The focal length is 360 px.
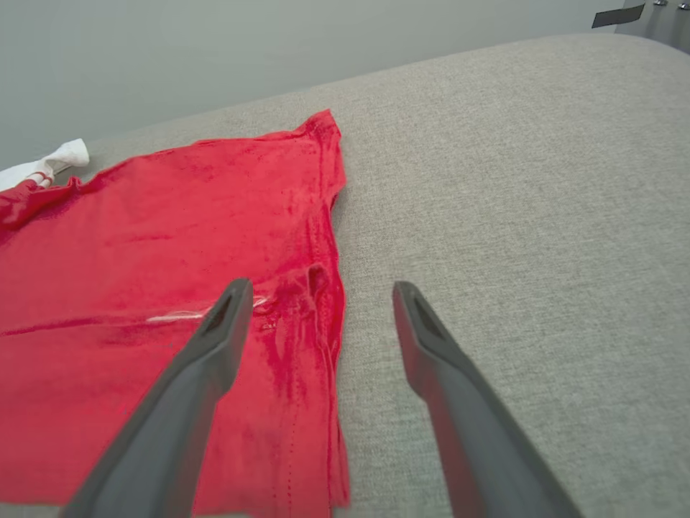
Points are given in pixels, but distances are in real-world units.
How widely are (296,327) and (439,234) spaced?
0.090 meters

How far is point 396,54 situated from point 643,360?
511 mm

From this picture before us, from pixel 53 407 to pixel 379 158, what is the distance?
9.05 inches

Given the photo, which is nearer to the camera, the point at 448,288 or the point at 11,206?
the point at 448,288

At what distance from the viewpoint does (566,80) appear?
278mm

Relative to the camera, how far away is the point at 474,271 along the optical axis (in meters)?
0.175

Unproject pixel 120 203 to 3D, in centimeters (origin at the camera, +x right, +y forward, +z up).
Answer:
(-16.3, 24.1, 4.0)

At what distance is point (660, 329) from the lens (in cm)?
15.0

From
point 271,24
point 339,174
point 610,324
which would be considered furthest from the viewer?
point 271,24

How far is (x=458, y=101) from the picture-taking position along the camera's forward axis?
0.276 metres

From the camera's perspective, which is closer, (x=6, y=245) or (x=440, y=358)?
(x=440, y=358)

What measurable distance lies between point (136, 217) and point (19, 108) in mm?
550

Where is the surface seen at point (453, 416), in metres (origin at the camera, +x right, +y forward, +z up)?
(0.021, 0.070, -0.030)

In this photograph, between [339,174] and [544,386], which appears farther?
[339,174]

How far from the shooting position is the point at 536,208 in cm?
19.7

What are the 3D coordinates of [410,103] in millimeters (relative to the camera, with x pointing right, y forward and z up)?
(51, 284, 122)

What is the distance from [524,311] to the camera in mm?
161

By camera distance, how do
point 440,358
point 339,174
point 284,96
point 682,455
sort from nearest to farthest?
point 440,358, point 682,455, point 339,174, point 284,96

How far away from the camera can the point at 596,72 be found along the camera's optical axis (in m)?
0.284

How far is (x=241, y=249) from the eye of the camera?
198mm

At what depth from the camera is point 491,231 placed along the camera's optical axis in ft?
0.622

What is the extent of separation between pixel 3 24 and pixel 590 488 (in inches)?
30.01

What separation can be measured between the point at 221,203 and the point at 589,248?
8.12 inches
